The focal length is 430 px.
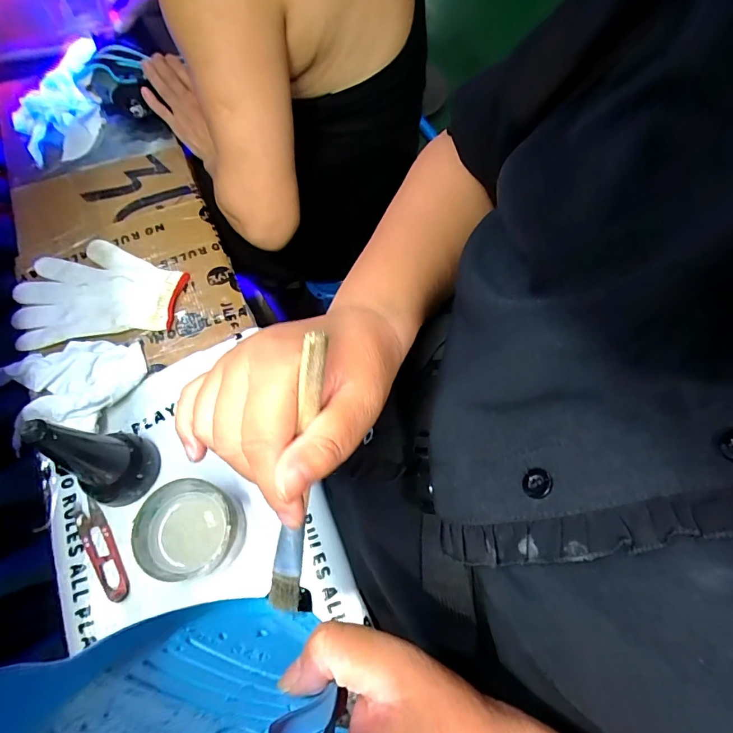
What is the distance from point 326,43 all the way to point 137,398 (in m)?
0.44

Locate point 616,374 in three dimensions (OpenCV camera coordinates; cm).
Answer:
(9.1, 0.3, 15.6)

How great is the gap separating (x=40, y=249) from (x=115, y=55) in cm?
32.4

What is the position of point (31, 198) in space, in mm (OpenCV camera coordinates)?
(-462, -232, 594)

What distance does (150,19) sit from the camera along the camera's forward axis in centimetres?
73.8

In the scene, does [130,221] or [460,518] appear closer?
[460,518]

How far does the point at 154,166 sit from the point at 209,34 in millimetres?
284

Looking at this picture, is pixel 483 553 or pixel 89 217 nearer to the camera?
pixel 483 553

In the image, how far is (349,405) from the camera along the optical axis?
19.5 cm

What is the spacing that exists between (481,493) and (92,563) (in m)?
0.39

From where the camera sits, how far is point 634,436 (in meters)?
0.17

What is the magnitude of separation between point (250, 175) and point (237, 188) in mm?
21

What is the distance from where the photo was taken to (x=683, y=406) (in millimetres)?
164

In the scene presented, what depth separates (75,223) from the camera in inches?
22.84

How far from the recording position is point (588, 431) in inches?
6.97

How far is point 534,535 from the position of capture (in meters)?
0.17

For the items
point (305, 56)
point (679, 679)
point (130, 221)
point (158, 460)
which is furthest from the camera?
point (130, 221)

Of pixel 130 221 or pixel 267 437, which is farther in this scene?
pixel 130 221

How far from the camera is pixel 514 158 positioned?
231 mm

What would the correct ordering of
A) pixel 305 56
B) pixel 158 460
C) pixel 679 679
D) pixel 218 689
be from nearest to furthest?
1. pixel 679 679
2. pixel 218 689
3. pixel 158 460
4. pixel 305 56

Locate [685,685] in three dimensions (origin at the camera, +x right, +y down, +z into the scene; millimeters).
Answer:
(98, 98, 133)

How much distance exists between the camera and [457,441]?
20.1 cm

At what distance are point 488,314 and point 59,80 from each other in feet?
2.67
